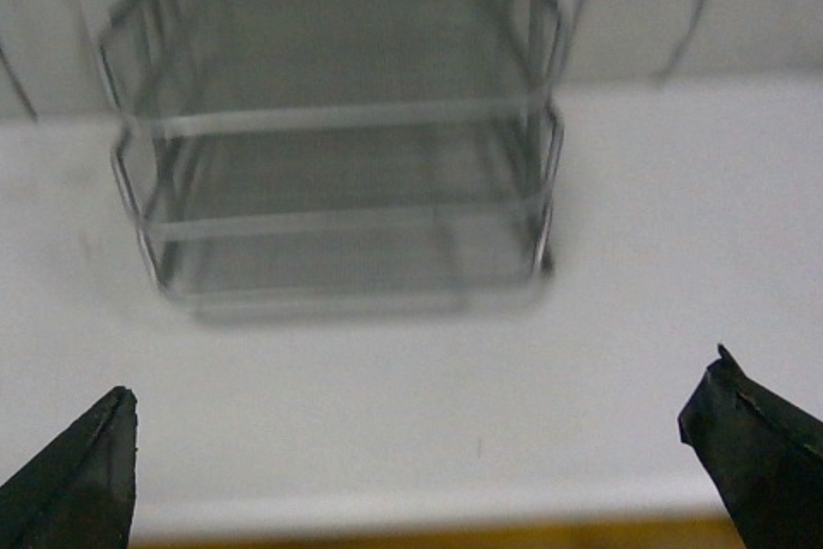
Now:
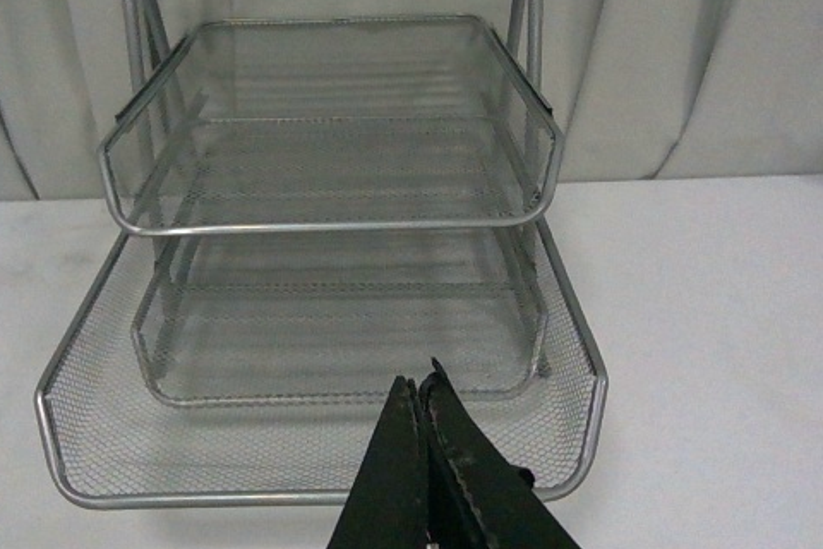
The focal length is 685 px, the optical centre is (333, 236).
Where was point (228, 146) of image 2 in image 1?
[227, 58]
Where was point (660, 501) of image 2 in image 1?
[662, 383]
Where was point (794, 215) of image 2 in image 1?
[802, 113]
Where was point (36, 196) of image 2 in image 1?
[34, 114]
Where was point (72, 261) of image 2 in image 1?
[75, 177]
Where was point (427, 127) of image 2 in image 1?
[429, 34]
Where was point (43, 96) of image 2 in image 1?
[36, 11]
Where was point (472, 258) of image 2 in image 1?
[476, 156]
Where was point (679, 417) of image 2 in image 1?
[682, 306]
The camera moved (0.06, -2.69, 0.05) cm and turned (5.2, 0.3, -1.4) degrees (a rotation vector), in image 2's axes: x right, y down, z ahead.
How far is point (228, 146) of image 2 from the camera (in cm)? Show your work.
Same point in image 1: (227, 58)
Lens distortion: small
With the camera's turn undone = (227, 58) rotated by (-5.2, -0.3, 1.4) degrees = (229, 120)
Disparity in y = 120 - 146 = -26 px
Pixels from centre = 120 - 236 = -116 px
Depth = (focal length · move down - pixels from centre · move ahead) / disparity = (685 · (-2.69) - (-116) · 0.05) / (-26) = (-1842.65 - (-5.8)) / (-26) = -1836.85 / (-26) = 70.6 cm
